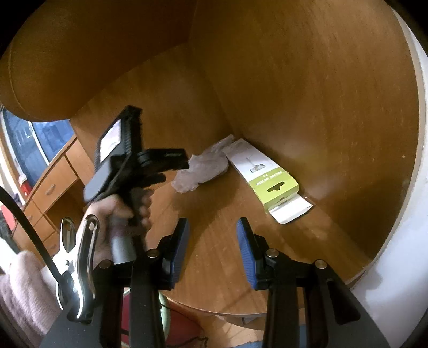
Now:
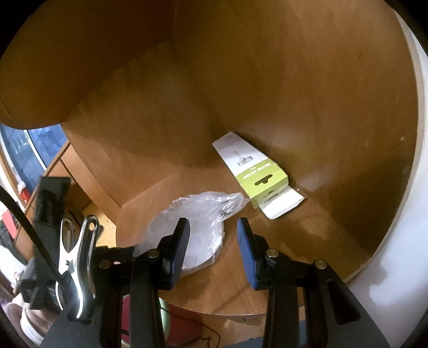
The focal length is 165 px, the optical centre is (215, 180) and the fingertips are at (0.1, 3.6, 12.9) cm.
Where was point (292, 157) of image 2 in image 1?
[302, 166]
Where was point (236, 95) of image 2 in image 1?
[250, 104]
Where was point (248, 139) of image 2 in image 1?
[259, 147]
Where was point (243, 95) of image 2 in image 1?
[258, 105]
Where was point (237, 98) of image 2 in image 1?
[252, 107]
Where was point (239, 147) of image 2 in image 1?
[250, 154]
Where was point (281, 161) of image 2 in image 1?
[291, 170]
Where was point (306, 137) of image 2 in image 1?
[317, 149]
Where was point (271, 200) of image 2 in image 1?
[281, 206]
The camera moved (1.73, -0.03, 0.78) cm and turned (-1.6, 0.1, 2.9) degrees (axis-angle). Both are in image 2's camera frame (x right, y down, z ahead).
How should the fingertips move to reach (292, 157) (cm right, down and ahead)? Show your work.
In image 1: (302, 166)
Lens distortion: too large to triangulate
Depth by eye ≈ 16.9 cm
Right of the camera ≈ 8.6 cm
Down from the camera ≈ -2.6 cm
From the fingertips = (right, down, depth) - fingertips = (8.6, -2.6, 16.9) - (0.1, 3.6, 12.9) = (8.5, -6.2, 4.0) cm
Is that point where the fingertips would close? no
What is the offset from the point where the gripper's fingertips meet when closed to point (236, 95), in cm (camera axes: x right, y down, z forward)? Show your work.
In image 1: (250, 104)
Lens distortion: too large to triangulate
Depth by eye ≈ 21.9 cm
Right of the camera ≈ 3.0 cm
Down from the camera ≈ -12.5 cm
From the fingertips = (right, down, depth) - fingertips = (3.0, -12.5, 21.9) - (0.1, 3.6, 12.9) = (2.9, -16.1, 9.0) cm
Is that point where the fingertips would close? no
